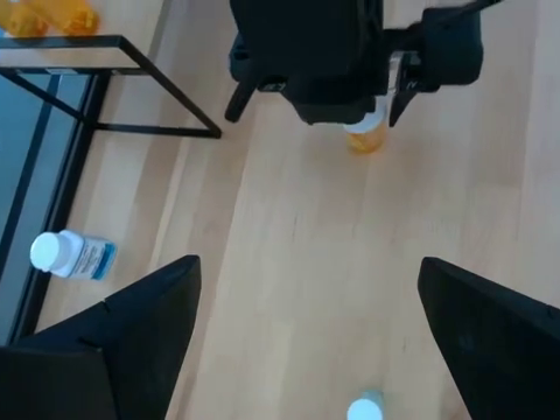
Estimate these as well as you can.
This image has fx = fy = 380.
**Question:** Estimate the camera's range to the white cap at (50, 246). Give it in inches.
**Answer:** around 16in

**Question:** would the white cap at (50, 246) be more than 2in across
**Answer:** no

